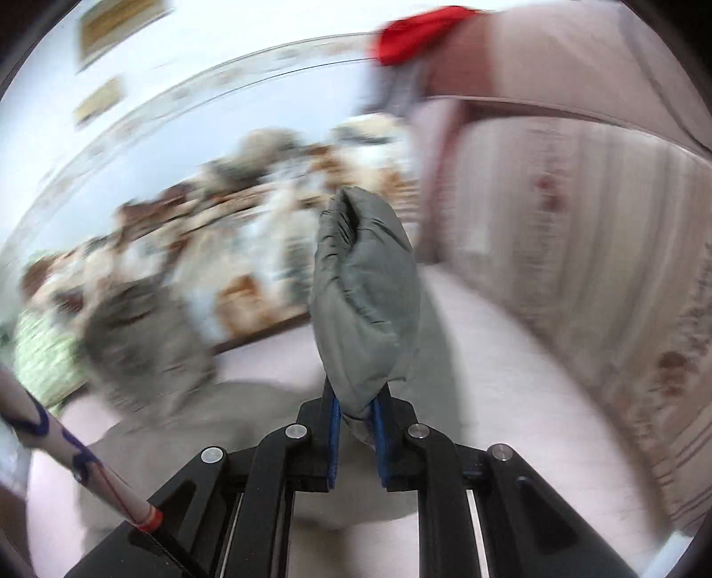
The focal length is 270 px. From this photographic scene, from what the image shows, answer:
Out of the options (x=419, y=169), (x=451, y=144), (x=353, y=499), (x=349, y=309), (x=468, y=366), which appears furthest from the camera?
(x=419, y=169)

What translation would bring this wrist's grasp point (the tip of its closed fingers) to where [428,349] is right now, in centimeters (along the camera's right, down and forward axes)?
(11.8, 2.9, 28.0)

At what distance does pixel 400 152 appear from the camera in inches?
19.83

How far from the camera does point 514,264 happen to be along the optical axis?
371mm

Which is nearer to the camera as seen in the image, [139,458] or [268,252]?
[139,458]

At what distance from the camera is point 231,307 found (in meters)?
0.492

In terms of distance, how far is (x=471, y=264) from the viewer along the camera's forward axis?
472 millimetres

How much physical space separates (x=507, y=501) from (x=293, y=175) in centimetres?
64.7

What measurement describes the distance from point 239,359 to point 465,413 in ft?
1.378

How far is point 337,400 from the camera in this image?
97 mm

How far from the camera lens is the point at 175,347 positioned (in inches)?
15.68

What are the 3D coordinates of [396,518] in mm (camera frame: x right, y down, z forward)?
(51, 238, 237)

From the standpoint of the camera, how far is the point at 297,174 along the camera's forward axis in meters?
0.560

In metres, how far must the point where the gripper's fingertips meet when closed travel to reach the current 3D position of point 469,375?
0.304

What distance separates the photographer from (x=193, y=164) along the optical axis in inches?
22.99

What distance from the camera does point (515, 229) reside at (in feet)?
1.146

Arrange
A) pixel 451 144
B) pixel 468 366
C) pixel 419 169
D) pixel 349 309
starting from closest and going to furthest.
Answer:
pixel 349 309
pixel 468 366
pixel 451 144
pixel 419 169

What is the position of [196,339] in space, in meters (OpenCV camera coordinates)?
(-0.270, 0.057, 0.420)

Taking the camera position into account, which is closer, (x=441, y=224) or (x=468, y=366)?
(x=468, y=366)

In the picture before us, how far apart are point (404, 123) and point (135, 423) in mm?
857

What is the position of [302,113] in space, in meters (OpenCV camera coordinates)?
(-0.134, -0.536, 0.605)

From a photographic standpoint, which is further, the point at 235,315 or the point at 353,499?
the point at 235,315

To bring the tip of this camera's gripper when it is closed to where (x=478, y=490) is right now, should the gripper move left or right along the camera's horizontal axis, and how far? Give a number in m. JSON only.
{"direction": "right", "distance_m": 0.035}

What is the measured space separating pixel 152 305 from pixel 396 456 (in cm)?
54.1

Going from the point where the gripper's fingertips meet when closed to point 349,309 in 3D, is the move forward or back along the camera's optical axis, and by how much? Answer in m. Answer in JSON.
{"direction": "back", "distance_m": 0.024}

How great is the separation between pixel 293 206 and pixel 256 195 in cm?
13.2

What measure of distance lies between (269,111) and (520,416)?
0.856 meters
